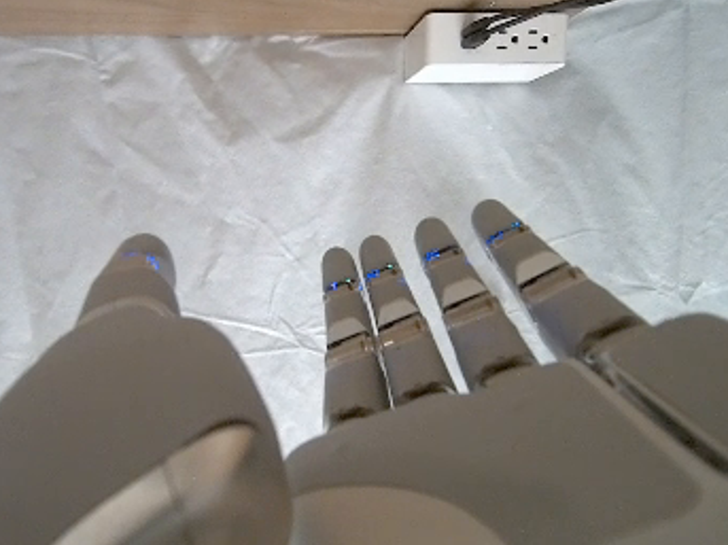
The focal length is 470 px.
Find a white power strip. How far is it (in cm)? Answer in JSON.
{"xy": [518, 56], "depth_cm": 44.6}
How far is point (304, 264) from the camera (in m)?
0.510
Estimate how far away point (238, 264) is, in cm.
50.7
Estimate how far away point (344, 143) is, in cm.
50.1
